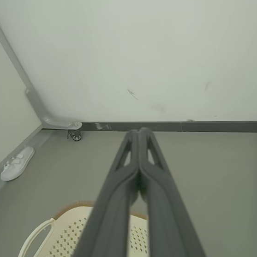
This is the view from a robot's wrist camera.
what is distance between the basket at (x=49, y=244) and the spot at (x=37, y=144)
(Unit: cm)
59.6 centimeters
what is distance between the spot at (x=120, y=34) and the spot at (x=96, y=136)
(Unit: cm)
42.6 centimeters
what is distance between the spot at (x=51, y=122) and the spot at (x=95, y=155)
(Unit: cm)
25.5 centimeters
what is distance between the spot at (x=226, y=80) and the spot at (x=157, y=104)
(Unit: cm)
23.0 centimeters
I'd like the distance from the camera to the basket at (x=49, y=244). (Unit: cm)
46.6 centimeters
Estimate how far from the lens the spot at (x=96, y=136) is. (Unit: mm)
939 millimeters
